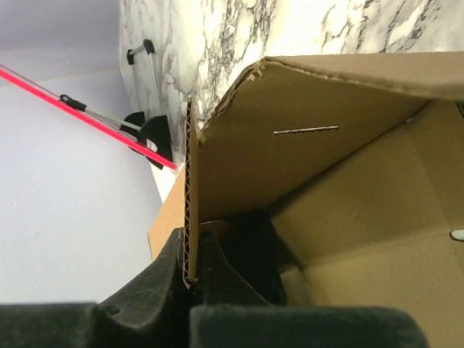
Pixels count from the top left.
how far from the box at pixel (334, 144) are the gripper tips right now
7.6 centimetres
